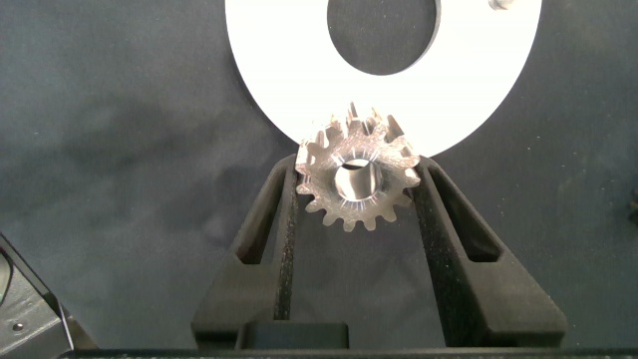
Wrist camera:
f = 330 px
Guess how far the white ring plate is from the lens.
14 centimetres from the camera.
